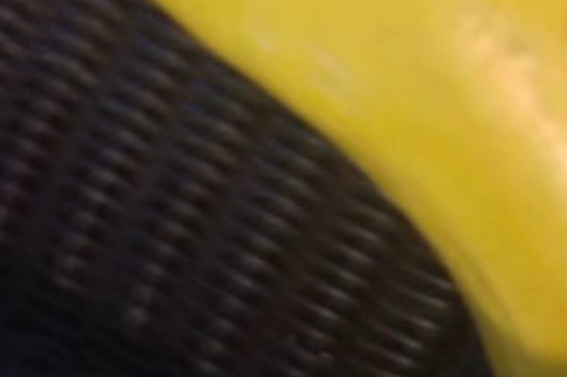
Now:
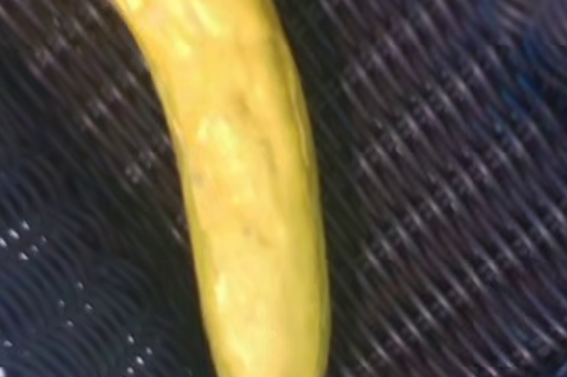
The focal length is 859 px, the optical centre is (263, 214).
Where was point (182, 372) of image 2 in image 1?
out of view
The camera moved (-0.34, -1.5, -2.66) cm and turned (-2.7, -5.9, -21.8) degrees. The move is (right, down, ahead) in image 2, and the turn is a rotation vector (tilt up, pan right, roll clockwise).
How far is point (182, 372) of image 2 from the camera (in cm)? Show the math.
Match in image 1: out of view, so can't triangulate
Depth by eye ≈ 24.3 cm
